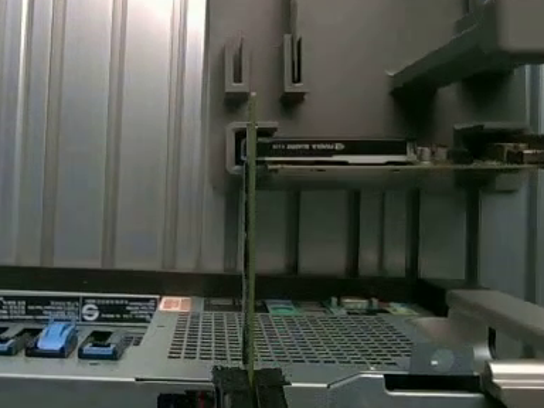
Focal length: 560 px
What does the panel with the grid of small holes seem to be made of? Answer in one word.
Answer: Metal
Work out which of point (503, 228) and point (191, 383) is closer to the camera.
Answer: Point (191, 383)
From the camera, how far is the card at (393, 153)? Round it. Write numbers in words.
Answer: Twenty-nine centimetres
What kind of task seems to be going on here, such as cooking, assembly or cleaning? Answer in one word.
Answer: Assembly
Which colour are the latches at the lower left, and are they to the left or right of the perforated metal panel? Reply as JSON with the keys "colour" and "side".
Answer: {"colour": "blue", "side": "left"}
